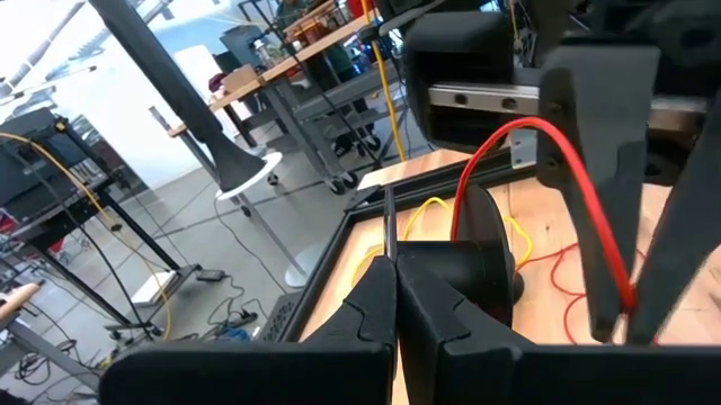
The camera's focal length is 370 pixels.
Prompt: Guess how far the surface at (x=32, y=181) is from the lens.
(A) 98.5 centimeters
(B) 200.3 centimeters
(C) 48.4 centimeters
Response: B

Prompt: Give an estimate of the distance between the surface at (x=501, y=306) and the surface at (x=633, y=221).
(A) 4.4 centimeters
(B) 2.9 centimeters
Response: A

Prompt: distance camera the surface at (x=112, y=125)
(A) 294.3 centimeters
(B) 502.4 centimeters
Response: B

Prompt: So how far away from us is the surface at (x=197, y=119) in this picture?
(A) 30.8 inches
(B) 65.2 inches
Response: B

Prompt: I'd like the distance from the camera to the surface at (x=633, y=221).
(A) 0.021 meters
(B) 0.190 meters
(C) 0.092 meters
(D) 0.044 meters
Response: C

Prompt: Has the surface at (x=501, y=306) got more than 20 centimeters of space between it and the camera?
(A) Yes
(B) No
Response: B

